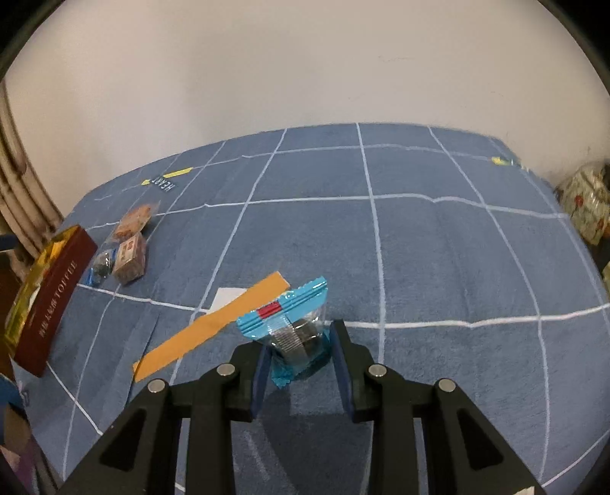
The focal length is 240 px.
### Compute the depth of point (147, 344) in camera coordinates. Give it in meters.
I'd say 0.144 m.

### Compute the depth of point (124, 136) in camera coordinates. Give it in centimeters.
Looks like 40.9 cm.

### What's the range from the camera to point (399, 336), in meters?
0.120 m, roughly.

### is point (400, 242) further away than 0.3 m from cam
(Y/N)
N

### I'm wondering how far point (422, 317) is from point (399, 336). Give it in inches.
Around 0.7 in.

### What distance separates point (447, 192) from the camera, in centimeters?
It's 19.5 cm away.

